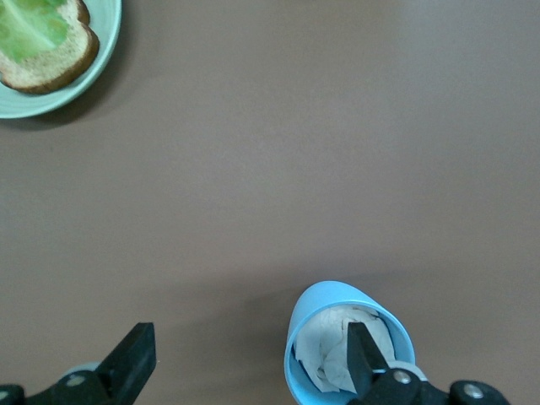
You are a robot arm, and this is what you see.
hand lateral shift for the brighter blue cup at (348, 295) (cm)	right 6.1
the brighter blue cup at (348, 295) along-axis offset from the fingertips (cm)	5.4
